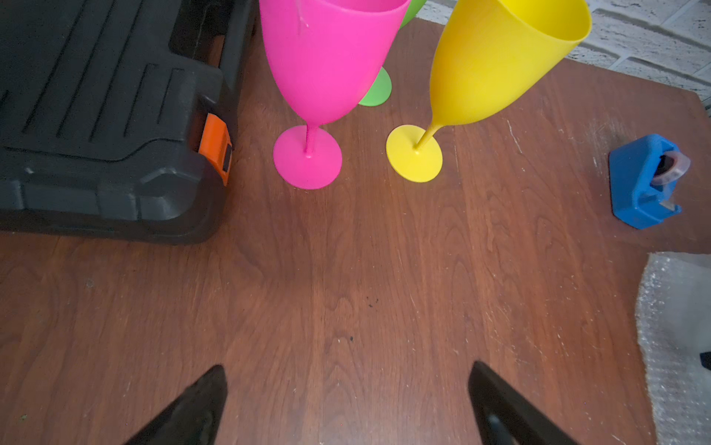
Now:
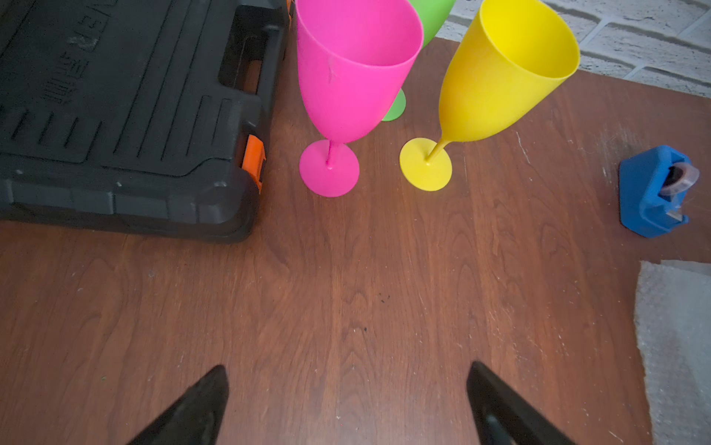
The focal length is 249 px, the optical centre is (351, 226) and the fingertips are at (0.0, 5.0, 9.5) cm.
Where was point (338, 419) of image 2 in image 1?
out of view
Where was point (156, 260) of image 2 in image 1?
[96, 267]
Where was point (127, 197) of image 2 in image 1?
[41, 188]
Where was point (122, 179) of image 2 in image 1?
[33, 164]
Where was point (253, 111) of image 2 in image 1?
[212, 85]
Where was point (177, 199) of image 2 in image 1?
[110, 189]
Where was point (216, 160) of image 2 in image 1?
[163, 141]
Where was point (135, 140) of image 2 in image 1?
[54, 116]
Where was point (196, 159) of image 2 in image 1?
[137, 140]
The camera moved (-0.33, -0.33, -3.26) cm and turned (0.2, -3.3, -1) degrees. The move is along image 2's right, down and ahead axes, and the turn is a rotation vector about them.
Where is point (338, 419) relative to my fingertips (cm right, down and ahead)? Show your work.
Match in image 1: out of view, so can't triangulate
Depth by eye ≈ 23.4 cm
Right of the camera ≈ -1.2 cm
Down from the camera ≈ 17.0 cm
Offset = (right, down, depth) − fingertips = (-1.2, 17.0, 23.4) − (0.0, 5.0, 9.5) = (-1.2, 12.0, 13.9) cm
Between the fingers? no
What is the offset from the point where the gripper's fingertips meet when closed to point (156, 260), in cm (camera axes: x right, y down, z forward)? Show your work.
Match in image 1: (96, 267)
Lens distortion: small
Without the rotation = (96, 267) rotated by (-0.2, 3.3, 1) degrees = (123, 262)
Shift in x = 123 − 156 = -33 px
Pixels from centre = 123 − 351 = -228 px
Depth = (focal length × move right − pixels from centre × move ahead) / shift = (249 × (-0.33) − (-228) × (-3.26)) / (-33) = (-82.17 − 743.28) / (-33) = -825.45 / (-33) = 25.0 cm
Right of the camera ≈ -19.7 cm
Down from the camera ≈ 3.1 cm
Offset = (right, down, depth) − fingertips = (-19.7, 3.1, 25.0) − (0.0, 5.0, 9.5) = (-19.7, -1.9, 15.5) cm
Between the fingers? no
